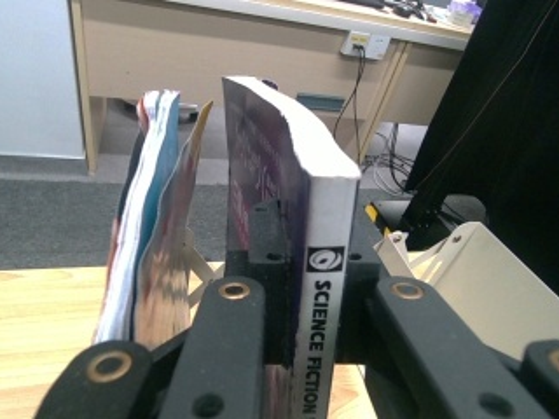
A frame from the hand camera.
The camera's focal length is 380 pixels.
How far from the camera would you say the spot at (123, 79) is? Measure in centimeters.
132.3 centimeters
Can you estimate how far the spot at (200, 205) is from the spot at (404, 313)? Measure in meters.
1.495 meters
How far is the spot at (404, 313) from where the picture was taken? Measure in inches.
2.7 inches
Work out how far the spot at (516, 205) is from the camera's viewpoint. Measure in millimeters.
1491 millimeters
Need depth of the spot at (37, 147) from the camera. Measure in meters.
1.393 meters
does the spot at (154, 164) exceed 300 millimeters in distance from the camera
no
